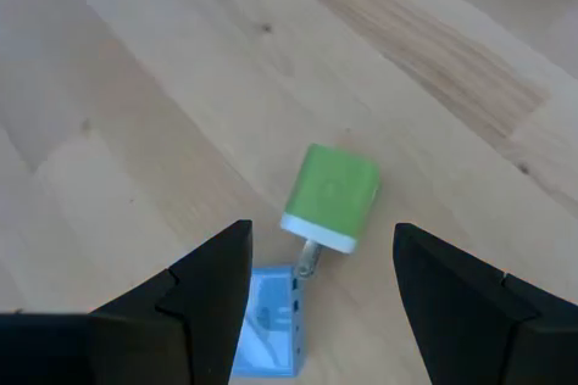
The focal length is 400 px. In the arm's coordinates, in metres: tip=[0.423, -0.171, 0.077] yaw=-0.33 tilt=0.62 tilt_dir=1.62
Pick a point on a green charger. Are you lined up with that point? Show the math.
Green charger: at (332, 197)
Going straight down, the gripper lands at: (343, 244)
Offset right in the picture ≈ -0.003 m
Offset up in the picture ≈ 0.019 m
Picture right, in the arm's axes = (cos(yaw), sin(yaw)) = (cos(-0.33), sin(-0.33)) = (0.946, -0.324)
Picture up, in the arm's axes = (-sin(yaw), cos(yaw)) = (0.324, 0.946)
Move = offset right × picture right + offset up × picture up = -0.003 × (0.946, -0.324) + 0.019 × (0.324, 0.946) = (0.003, 0.019) m
Target = tip + move = (0.423, -0.171) + (0.003, 0.019) = (0.426, -0.152) m
Distance to move = √(0.003² + 0.019²) = 0.019 m
Lined up (within 0.02 m)? 0.019 < 0.02, so yes
